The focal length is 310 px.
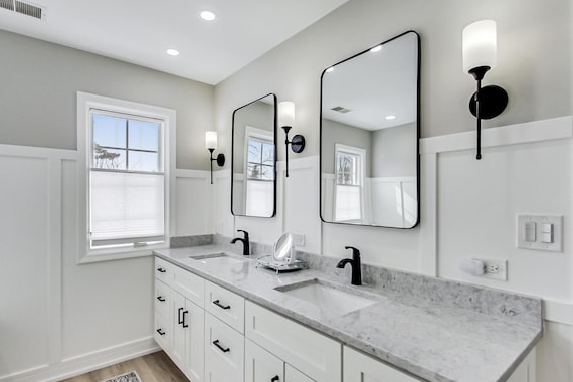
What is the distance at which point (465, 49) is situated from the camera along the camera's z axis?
1.30 metres

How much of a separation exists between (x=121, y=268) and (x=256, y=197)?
4.56 ft

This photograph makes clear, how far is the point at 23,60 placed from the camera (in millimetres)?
2312

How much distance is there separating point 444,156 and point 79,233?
271 cm

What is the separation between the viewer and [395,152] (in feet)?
5.59

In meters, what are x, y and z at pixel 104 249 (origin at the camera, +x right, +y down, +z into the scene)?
(-1.61, 0.52, 2.66)

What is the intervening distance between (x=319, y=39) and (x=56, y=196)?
7.66 ft

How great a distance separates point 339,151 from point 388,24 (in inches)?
29.8

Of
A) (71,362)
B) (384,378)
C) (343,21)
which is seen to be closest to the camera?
(384,378)

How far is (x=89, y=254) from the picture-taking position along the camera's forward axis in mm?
2554

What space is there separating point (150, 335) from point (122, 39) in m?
2.59

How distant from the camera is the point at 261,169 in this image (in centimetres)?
265

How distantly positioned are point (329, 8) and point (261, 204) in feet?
4.95

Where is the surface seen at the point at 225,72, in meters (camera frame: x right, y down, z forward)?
(-0.60, -1.16, 3.05)

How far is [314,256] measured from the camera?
2.14 metres

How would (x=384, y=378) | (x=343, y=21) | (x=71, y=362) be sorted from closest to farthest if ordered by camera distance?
(x=384, y=378) → (x=343, y=21) → (x=71, y=362)

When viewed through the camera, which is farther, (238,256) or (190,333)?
(238,256)

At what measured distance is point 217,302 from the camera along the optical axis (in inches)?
73.7

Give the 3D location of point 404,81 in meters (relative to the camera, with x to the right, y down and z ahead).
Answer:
(0.63, -0.58, 1.69)

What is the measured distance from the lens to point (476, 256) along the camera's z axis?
1.40 meters

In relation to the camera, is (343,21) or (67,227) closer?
(343,21)

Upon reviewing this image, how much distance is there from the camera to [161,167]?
3.05 meters

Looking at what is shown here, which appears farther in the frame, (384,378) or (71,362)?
(71,362)
